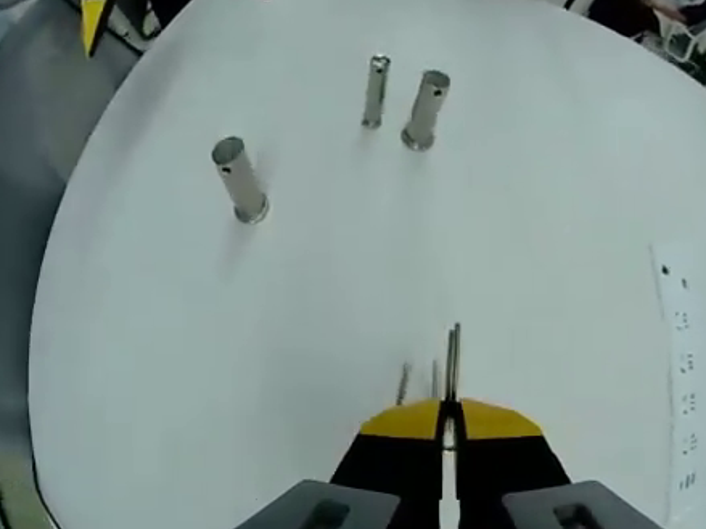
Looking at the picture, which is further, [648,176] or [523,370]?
[648,176]

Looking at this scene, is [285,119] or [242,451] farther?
[285,119]

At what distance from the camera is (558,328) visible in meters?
0.20

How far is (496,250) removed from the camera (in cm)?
22.3

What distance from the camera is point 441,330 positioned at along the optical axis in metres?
0.20

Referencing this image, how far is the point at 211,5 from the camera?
32.8cm

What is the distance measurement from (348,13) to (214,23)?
0.17 m

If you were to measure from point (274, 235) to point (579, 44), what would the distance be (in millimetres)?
485

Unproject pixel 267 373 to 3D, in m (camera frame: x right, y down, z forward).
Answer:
(-0.054, 0.065, 0.195)

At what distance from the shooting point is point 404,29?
0.31 meters

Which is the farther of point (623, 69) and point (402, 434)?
point (623, 69)

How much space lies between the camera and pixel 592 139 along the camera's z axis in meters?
0.27

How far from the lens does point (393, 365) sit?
0.647 feet

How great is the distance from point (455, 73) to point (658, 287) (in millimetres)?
285

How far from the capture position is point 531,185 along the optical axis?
24.2 cm

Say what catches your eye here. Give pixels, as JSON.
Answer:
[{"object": "cotter pin", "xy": [454, 364]}]

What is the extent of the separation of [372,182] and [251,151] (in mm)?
98

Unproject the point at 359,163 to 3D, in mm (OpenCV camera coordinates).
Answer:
(3, -74, 244)
